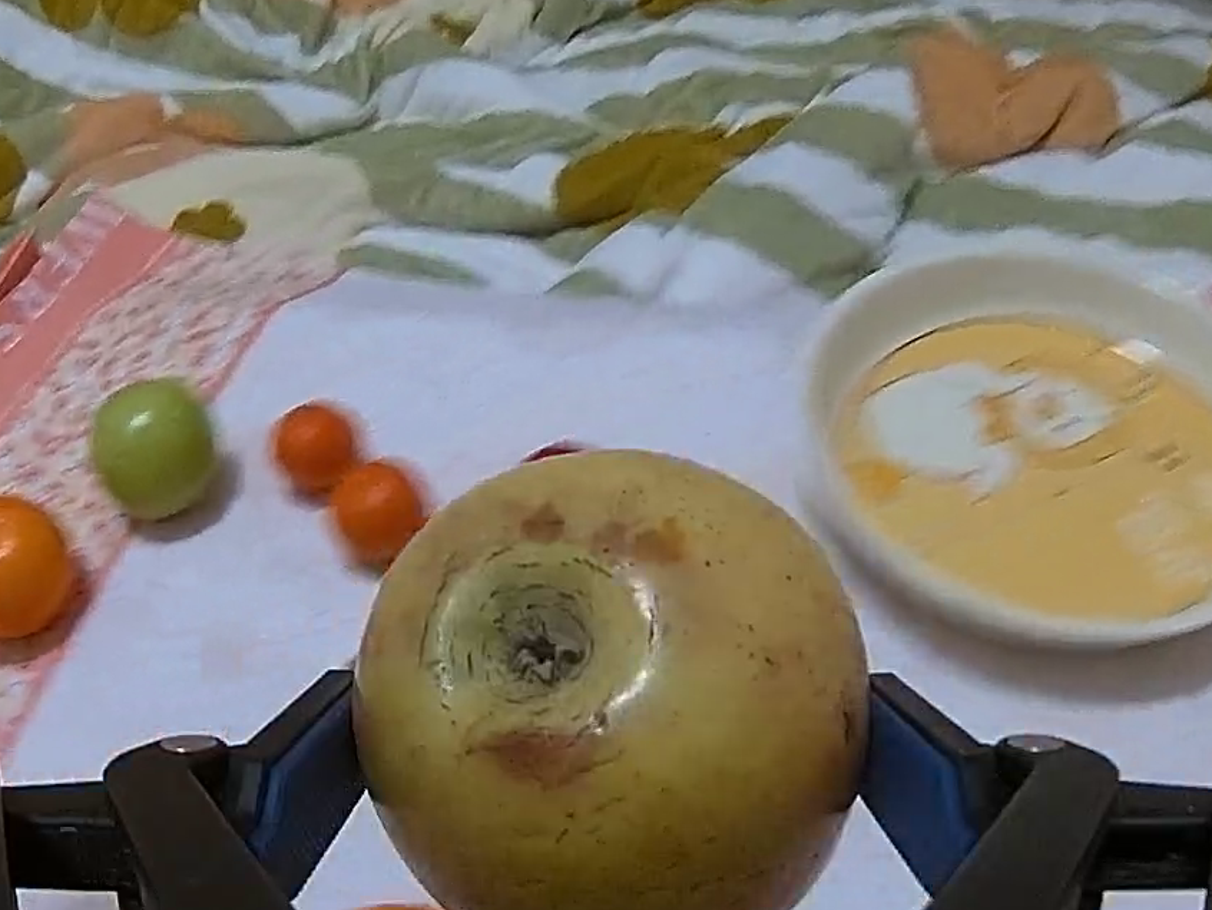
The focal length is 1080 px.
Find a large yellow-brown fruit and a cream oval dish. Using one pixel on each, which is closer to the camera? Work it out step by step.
Large yellow-brown fruit: at (608, 664), depth ≈ 10.7 cm
Cream oval dish: at (1070, 456), depth ≈ 37.8 cm
Compare the depths: 10.7 < 37.8
Closer: large yellow-brown fruit
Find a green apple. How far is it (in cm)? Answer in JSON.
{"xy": [155, 437], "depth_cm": 38.3}
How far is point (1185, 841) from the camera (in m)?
0.081
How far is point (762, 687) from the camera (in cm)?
10.7
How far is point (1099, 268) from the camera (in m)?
0.415
